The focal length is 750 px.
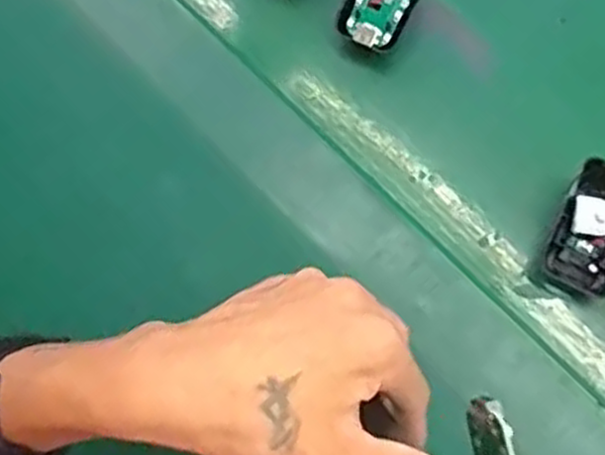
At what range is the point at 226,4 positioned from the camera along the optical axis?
18.99 inches

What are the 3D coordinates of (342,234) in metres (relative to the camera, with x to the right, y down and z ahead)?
(0.023, 0.003, 0.439)

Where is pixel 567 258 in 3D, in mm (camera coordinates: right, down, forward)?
(148, 16, 419)

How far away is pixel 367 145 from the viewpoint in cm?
45.3

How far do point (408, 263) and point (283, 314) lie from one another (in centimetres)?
13.5

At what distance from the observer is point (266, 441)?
0.942 ft

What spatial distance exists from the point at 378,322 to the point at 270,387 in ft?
0.17

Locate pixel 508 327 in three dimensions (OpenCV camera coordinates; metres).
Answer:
(0.111, 0.052, 0.411)

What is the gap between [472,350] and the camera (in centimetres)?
41.1

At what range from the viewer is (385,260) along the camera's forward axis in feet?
1.41

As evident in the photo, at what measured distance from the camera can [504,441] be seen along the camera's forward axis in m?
0.28

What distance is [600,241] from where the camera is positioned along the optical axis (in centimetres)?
41.4

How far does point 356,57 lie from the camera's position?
1.559 ft

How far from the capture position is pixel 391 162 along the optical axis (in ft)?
1.48
